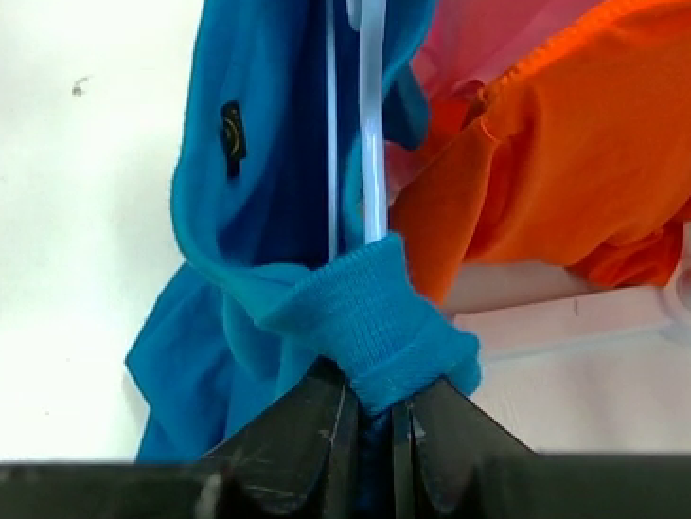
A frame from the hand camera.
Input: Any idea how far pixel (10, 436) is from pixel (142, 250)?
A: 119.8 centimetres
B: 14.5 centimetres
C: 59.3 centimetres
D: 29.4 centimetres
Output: B: 14.5 centimetres
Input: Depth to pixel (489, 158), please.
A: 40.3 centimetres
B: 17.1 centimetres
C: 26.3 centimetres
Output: C: 26.3 centimetres
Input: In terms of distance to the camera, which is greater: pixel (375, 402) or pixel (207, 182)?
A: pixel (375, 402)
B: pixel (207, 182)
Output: B: pixel (207, 182)
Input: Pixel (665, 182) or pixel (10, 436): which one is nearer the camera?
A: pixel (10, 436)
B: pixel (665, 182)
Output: B: pixel (665, 182)
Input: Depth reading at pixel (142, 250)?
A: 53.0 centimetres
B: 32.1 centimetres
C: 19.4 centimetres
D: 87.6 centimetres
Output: A: 53.0 centimetres
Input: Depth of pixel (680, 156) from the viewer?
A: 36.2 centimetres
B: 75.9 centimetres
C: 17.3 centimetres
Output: A: 36.2 centimetres
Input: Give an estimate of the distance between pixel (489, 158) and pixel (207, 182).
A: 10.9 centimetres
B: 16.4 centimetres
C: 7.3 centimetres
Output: A: 10.9 centimetres
